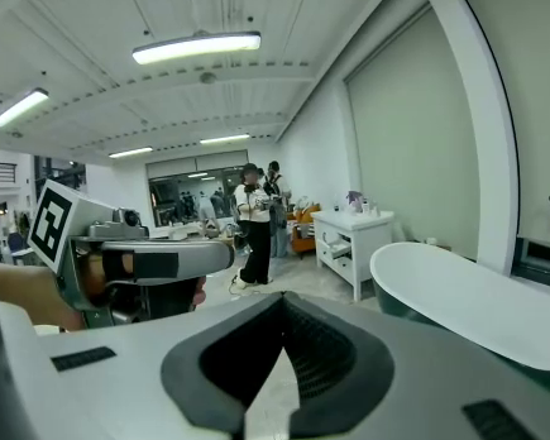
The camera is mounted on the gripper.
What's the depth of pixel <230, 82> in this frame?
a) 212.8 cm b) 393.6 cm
a)
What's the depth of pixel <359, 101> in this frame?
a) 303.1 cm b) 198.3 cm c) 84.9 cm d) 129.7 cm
b)
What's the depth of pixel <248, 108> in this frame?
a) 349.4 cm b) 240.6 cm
a)
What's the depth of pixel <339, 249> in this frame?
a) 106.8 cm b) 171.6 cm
b)
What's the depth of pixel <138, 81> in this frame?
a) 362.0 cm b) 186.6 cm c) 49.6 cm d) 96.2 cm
b)
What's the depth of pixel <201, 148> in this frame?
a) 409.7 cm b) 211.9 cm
a)
